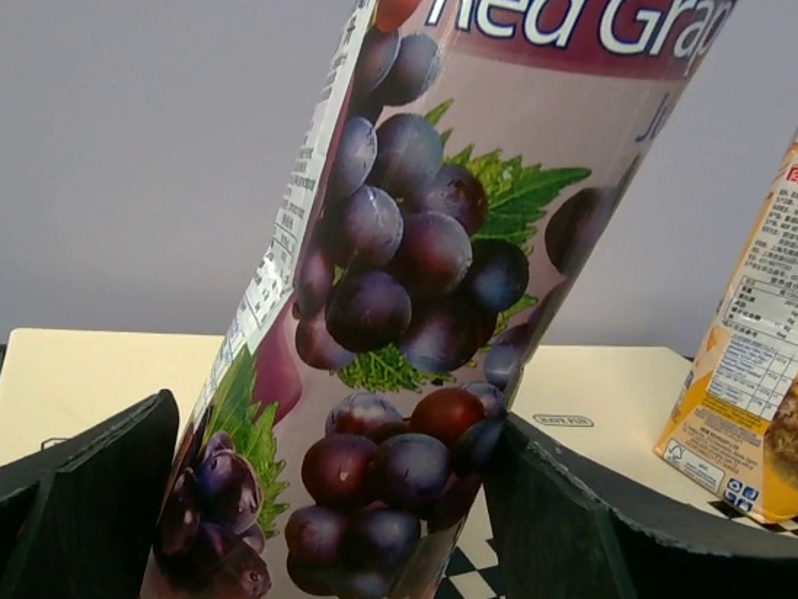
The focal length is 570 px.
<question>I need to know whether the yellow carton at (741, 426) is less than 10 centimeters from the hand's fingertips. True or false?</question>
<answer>false</answer>
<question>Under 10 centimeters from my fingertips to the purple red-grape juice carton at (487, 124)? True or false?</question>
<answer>true</answer>
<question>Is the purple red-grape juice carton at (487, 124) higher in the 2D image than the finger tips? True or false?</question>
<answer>true</answer>
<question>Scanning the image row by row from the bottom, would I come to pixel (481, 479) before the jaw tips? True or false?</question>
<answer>true</answer>
